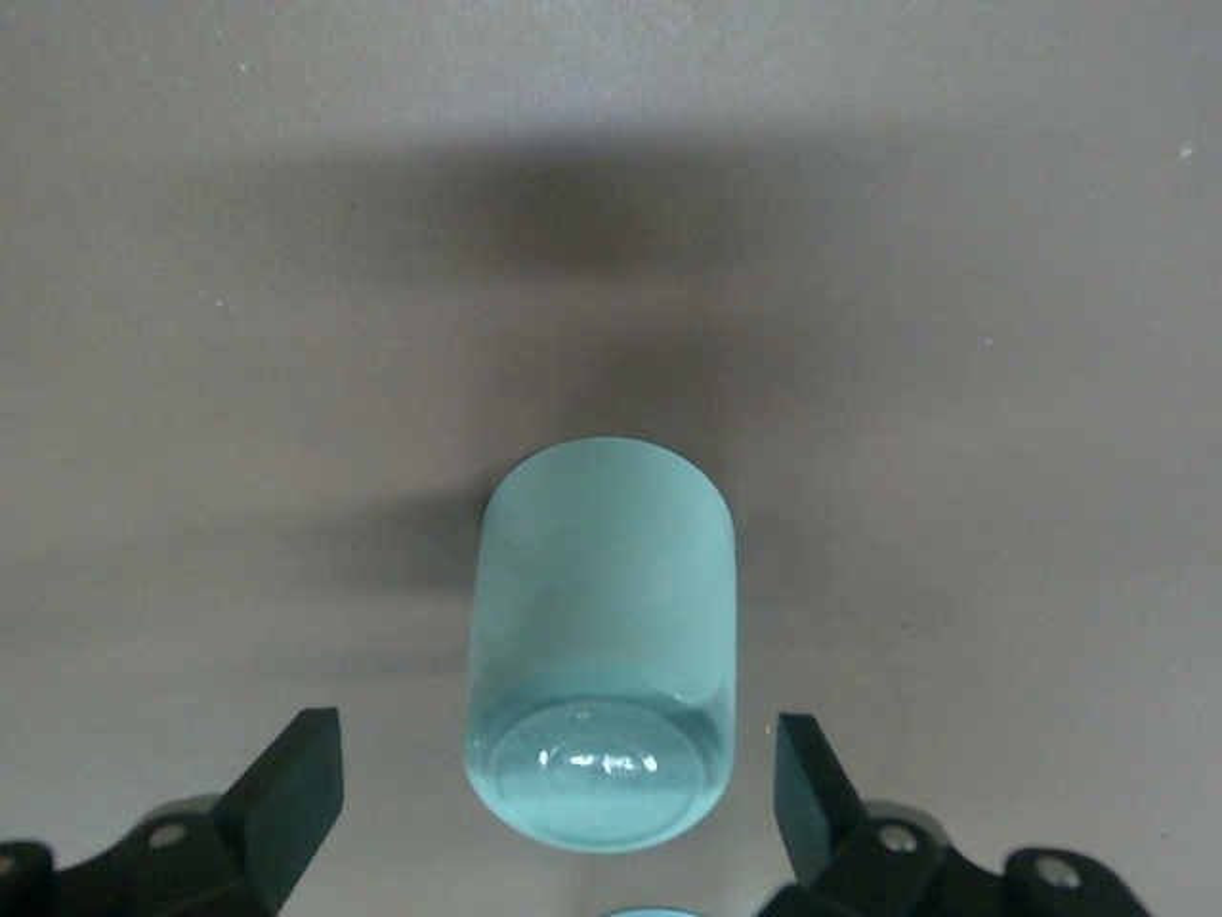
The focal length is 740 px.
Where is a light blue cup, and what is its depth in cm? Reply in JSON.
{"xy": [600, 673], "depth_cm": 14.0}
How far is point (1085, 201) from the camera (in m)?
0.174
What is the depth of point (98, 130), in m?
0.169
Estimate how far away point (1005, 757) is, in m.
0.259
